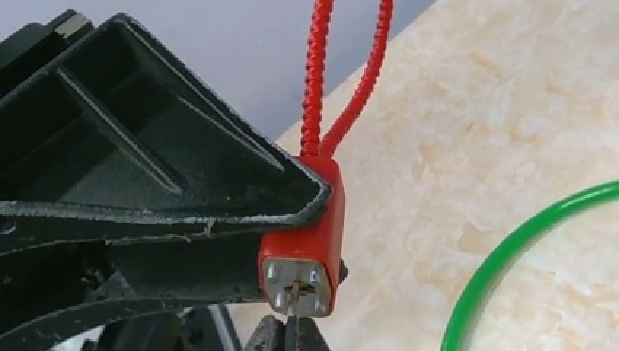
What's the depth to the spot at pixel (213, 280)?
182 mm
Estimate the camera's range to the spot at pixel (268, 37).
788 mm
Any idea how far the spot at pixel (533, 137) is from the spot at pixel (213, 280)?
464 mm
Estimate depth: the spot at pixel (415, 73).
732 mm
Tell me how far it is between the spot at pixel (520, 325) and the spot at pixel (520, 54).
302 mm
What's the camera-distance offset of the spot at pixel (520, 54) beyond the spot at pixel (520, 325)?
181 mm
